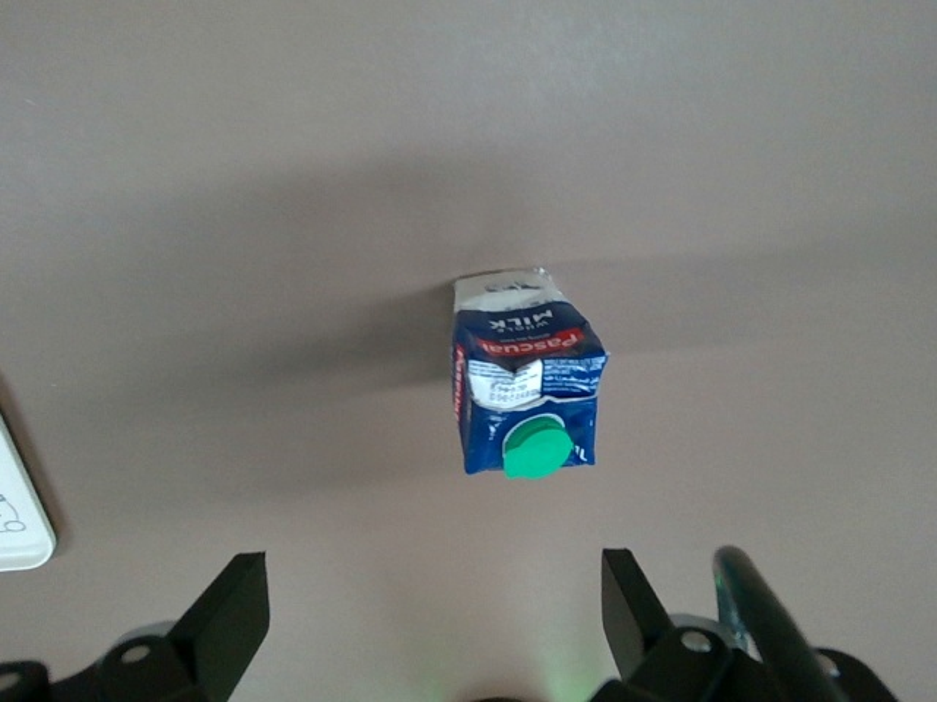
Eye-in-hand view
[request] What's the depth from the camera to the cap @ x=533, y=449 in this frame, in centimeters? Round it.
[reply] 26 cm.
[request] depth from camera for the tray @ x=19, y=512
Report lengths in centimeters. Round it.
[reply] 52 cm.
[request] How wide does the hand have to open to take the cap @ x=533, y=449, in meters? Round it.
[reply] 0.03 m.
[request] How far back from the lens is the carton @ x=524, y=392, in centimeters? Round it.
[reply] 26 cm.
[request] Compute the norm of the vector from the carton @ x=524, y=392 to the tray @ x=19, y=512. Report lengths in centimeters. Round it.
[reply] 53 cm.
